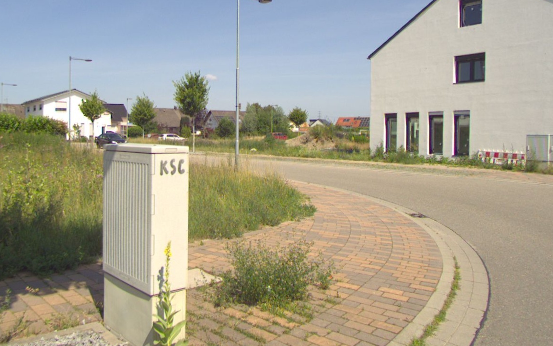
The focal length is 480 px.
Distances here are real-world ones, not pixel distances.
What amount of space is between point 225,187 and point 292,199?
57.8 inches

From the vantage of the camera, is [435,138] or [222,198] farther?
[435,138]

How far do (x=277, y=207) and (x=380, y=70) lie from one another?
2246cm

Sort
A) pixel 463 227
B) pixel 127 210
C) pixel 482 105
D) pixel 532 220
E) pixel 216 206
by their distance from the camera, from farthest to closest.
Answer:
pixel 482 105 → pixel 532 220 → pixel 463 227 → pixel 216 206 → pixel 127 210

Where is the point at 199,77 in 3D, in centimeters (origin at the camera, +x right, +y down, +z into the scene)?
(-549, -655, 3314)

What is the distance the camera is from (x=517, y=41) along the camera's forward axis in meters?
24.2

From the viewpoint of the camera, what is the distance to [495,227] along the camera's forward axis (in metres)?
9.24

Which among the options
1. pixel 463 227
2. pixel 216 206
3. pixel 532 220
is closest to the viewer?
pixel 216 206

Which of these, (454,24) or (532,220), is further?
(454,24)

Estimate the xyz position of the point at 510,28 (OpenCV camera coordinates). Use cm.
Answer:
(1097, -666, 2436)

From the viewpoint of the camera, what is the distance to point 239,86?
16.8 meters

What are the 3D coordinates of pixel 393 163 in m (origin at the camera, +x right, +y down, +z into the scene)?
(5.15, -0.43, 22.74)

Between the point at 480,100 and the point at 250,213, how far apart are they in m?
21.0

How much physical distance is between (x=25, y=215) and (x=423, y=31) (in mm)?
25906

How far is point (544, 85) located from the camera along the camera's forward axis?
77.0 feet

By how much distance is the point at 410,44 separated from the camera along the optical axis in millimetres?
28219

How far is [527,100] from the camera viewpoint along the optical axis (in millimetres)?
24066

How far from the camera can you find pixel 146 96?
61.8 metres

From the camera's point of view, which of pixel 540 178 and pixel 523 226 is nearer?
pixel 523 226

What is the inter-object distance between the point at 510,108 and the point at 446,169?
22.8 ft

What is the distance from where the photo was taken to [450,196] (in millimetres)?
13301

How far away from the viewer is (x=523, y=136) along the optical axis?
79.9 feet

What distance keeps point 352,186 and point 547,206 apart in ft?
16.8
